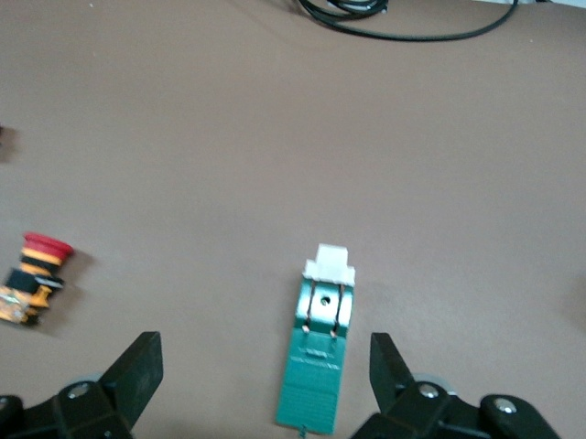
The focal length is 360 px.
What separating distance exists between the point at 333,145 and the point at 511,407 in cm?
31.1

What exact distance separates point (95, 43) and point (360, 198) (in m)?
0.386

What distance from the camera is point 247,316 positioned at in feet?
1.021

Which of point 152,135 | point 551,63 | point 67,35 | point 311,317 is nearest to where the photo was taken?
point 311,317

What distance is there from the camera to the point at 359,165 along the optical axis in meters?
0.367

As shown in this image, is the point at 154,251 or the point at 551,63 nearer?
the point at 154,251

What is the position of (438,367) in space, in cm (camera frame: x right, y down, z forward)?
(11.8, 11.9, 29.1)

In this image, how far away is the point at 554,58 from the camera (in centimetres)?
41.5

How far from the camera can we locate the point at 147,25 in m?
0.453

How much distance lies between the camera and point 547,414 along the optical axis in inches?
10.88

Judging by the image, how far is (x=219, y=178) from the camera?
1.196ft

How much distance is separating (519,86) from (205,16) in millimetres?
393

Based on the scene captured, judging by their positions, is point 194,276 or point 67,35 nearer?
point 194,276

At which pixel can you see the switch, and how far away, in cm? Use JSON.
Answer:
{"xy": [317, 353], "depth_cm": 26.8}

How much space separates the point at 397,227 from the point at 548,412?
0.615ft

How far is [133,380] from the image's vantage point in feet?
0.403

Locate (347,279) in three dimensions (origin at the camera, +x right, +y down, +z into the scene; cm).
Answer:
(3.9, 4.2, 26.9)

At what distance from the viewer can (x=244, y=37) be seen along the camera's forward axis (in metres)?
0.440
